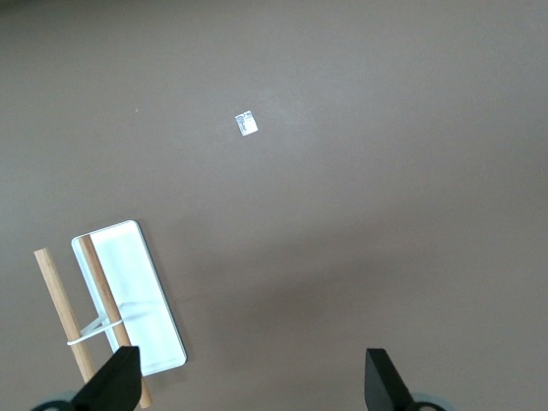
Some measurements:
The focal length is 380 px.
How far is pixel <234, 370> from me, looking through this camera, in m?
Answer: About 0.596 m
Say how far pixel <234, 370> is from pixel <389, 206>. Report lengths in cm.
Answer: About 34.8 cm
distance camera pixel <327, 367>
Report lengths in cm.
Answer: About 58.9 cm
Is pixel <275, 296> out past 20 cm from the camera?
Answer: Yep
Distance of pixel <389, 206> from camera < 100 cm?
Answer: Yep
